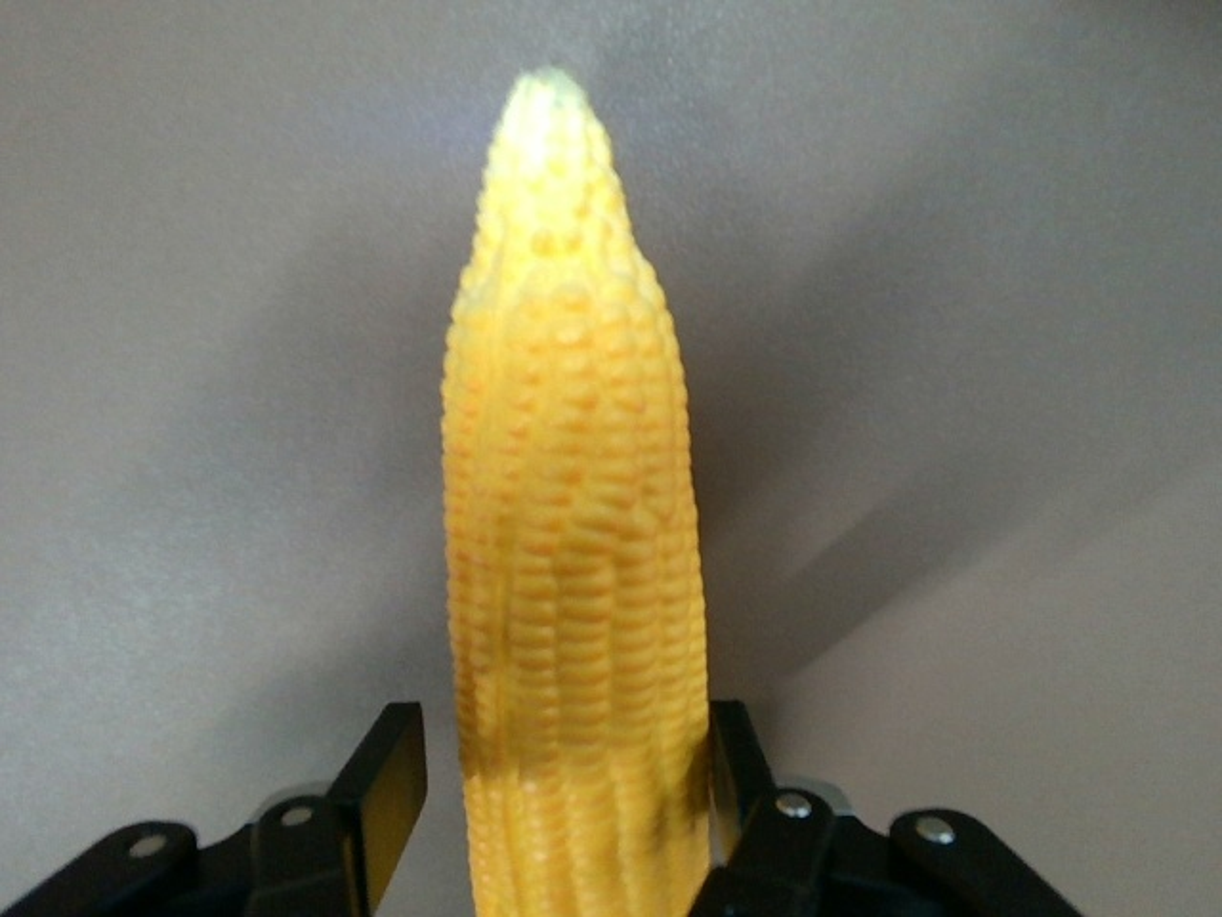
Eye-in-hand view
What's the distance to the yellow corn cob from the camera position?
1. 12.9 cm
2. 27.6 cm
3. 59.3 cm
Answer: 1.
